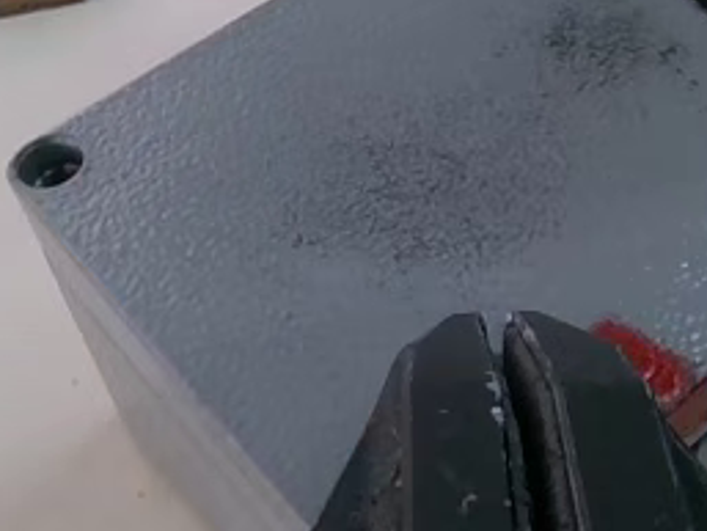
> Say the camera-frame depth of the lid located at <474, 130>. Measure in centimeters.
12.7 cm.
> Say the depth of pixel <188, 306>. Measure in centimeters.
11.4 cm.
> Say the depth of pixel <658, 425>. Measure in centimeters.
7.1 cm.
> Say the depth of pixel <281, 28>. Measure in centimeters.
13.6 cm.
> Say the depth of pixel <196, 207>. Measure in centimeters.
12.1 cm.
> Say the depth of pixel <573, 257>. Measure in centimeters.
11.5 cm.
